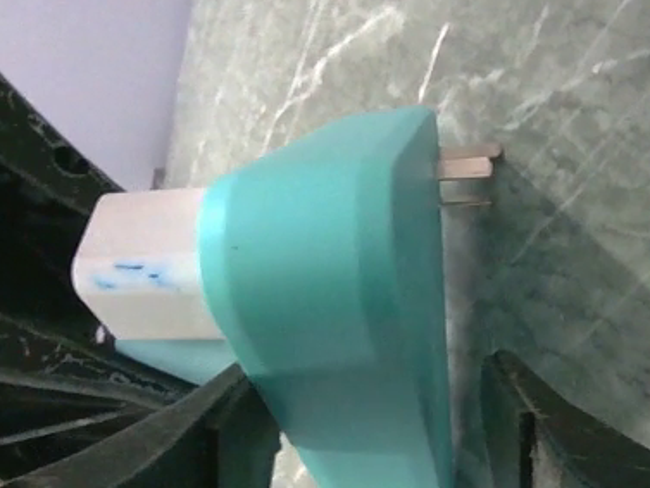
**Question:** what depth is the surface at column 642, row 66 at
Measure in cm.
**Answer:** Roughly 15.8 centimeters.

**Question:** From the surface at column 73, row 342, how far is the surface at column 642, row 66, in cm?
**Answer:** Around 14.9 centimeters, point to point.

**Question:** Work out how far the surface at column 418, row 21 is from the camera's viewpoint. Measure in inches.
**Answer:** Depth: 10.4 inches.

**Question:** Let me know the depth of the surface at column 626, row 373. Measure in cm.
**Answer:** I'd say 15.3 centimeters.

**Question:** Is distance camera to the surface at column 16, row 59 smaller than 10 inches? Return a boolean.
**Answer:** false

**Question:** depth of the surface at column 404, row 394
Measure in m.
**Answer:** It's 0.124 meters away.

